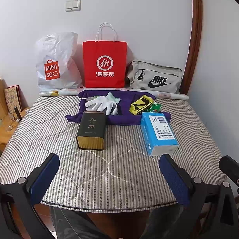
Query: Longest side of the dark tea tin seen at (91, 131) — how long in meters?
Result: approx. 0.13 m
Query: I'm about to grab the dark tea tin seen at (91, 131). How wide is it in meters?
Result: approx. 0.08 m
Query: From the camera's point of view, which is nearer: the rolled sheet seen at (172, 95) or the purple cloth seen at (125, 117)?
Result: the purple cloth
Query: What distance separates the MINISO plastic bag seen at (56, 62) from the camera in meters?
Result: approx. 0.50 m
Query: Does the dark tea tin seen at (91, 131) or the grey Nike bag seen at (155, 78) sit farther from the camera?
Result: the grey Nike bag
